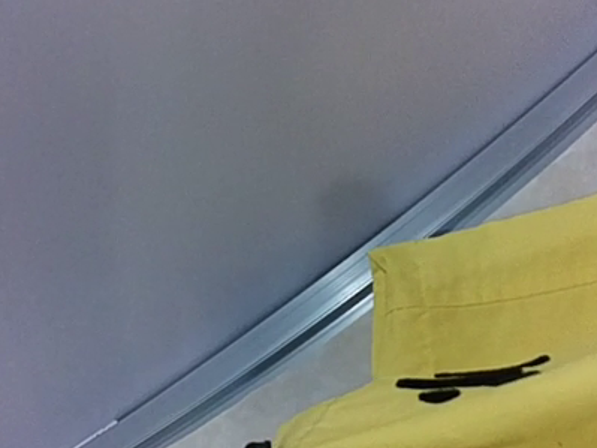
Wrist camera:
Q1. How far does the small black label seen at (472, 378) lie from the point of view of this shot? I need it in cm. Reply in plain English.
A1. The range from the camera to the small black label seen at (472, 378) is 18.3 centimeters.

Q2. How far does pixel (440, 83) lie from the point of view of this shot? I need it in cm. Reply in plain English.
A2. The range from the camera to pixel (440, 83) is 21.9 centimeters.

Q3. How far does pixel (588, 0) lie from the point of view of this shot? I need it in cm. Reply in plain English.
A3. The range from the camera to pixel (588, 0) is 22.6 centimeters.

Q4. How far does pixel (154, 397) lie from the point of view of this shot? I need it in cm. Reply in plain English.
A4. The range from the camera to pixel (154, 397) is 26.5 centimeters.

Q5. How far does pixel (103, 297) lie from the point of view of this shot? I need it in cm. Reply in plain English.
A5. The range from the camera to pixel (103, 297) is 21.3 centimeters.

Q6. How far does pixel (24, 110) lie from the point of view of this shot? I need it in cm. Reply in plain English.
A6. The range from the camera to pixel (24, 110) is 15.3 centimeters.

